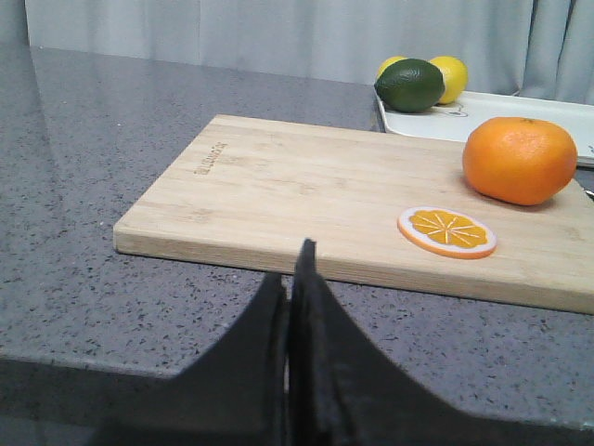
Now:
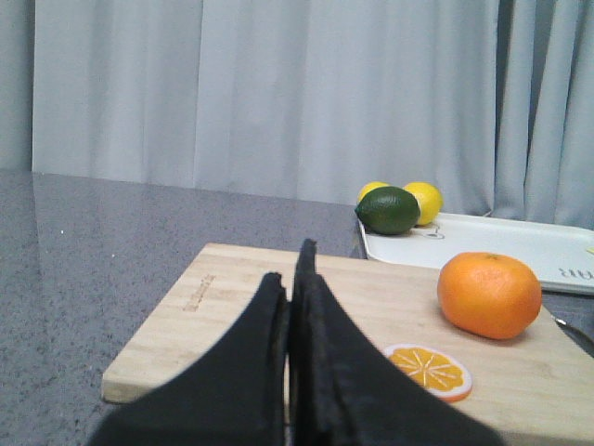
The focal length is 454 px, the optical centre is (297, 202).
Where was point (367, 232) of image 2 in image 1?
[386, 110]
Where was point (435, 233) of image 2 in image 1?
[458, 112]
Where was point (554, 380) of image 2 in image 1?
[582, 243]
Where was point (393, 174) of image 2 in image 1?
[415, 52]
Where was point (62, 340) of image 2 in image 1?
[71, 199]
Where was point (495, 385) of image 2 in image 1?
[520, 245]
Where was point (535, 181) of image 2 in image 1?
[570, 58]
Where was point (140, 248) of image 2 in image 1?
[147, 119]
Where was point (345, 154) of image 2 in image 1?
[365, 26]
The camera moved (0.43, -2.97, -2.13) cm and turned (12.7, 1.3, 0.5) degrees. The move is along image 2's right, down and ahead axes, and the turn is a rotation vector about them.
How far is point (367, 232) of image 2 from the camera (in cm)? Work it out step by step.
Match in image 1: (386, 110)
Lens distortion: small
With the camera's turn undone = (386, 110) rotated by (-12.7, -1.3, -0.5) degrees = (373, 211)
Parallax in y = 211 - 232 = -21 px
Pixels from centre = 211 - 202 = 9 px
Depth = (focal length · move down - pixels from centre · move ahead) / parallax = (454 · (-2.97) - 9 · (-2.13)) / (-21) = (-1348.38 - (-19.17)) / (-21) = -1329.21 / (-21) = 63.3 cm
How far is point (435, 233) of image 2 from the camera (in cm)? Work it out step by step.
Match in image 1: (458, 112)
Lens distortion: small
With the camera's turn undone = (458, 112) rotated by (-12.7, -1.3, -0.5) degrees = (443, 213)
Parallax in y = 213 - 233 = -20 px
Pixels from centre = 213 - 202 = 11 px
Depth = (focal length · move down - pixels from centre · move ahead) / parallax = (454 · (-2.97) - 11 · (-2.13)) / (-20) = (-1348.38 - (-23.43)) / (-20) = -1324.95 / (-20) = 66.2 cm
